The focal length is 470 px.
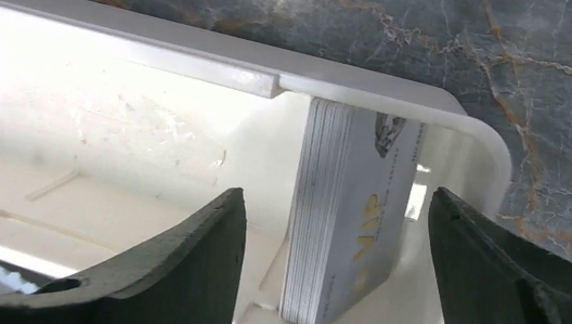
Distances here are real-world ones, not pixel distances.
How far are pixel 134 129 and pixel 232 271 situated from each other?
0.115m

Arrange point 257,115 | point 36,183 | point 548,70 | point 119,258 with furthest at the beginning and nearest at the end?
point 36,183
point 257,115
point 548,70
point 119,258

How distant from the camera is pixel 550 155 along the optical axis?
0.173m

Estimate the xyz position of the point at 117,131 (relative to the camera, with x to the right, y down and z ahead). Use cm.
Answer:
(-7.7, -1.4, 22.7)

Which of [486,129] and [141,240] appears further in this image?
[141,240]

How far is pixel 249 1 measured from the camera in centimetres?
19.0

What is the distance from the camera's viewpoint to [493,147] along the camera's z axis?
0.127 meters

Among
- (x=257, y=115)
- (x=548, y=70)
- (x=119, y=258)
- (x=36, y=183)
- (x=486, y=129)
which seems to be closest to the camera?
(x=119, y=258)

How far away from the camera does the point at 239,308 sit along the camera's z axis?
0.573ft

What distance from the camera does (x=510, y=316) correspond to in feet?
0.249

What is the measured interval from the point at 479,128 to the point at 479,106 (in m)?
0.057

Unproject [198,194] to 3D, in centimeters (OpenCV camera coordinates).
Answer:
(-4.0, 1.5, 22.5)

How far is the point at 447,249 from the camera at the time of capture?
0.122m

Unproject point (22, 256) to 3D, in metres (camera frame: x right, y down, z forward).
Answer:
(-0.099, 0.036, 0.192)

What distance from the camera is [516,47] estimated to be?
0.164 m

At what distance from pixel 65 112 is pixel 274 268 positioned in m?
0.125

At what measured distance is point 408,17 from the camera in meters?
0.172

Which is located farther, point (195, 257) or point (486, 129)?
point (486, 129)

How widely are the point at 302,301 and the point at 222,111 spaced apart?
3.48 inches

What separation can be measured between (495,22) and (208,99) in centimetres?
12.1

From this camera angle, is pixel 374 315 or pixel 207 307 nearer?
pixel 207 307

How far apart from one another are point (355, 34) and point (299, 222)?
78 mm

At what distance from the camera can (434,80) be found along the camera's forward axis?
6.99 inches
